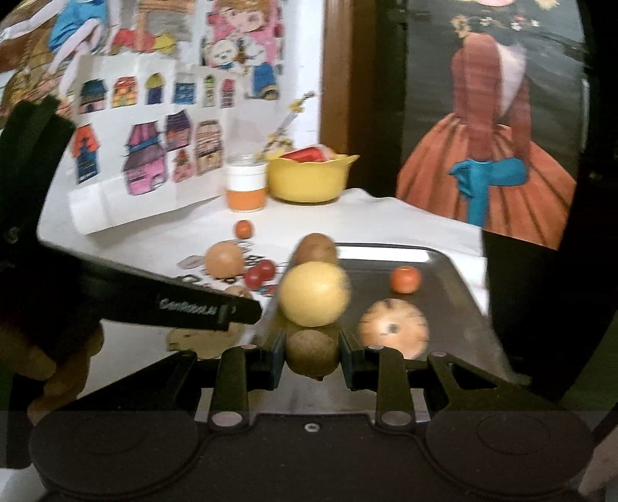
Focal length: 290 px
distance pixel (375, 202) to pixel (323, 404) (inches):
21.6
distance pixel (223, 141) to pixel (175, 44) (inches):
8.8
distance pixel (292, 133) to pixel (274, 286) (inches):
21.7
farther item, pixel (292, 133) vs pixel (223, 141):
pixel (292, 133)
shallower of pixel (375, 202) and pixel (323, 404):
pixel (323, 404)
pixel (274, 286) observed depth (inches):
12.5
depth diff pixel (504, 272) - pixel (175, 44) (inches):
19.5
